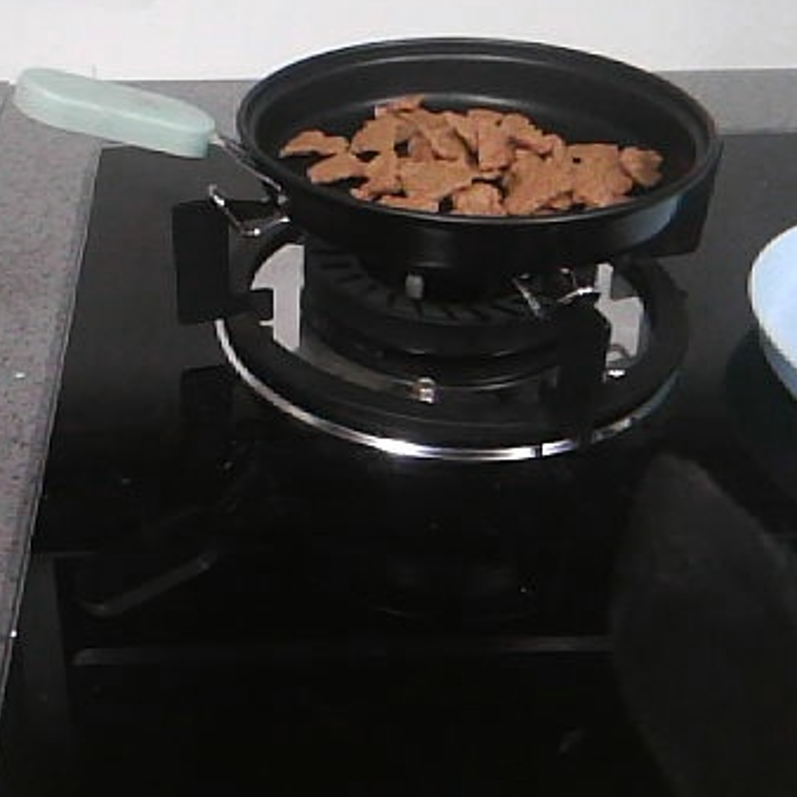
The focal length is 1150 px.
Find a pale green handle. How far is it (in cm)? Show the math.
Pixel: (97, 107)
Endpoints: (14, 88), (216, 135)
Size in pixels = √((216 - 14)² + (135 - 88)²) = 207 px
Physical size ≈ 6.5 cm
Depth = focal length · physical size / size in pixels = 1150 · 6.5 / 207 = 36.1 cm
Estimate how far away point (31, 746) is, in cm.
29.6
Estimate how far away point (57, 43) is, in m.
0.672
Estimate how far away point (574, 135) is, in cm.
45.1
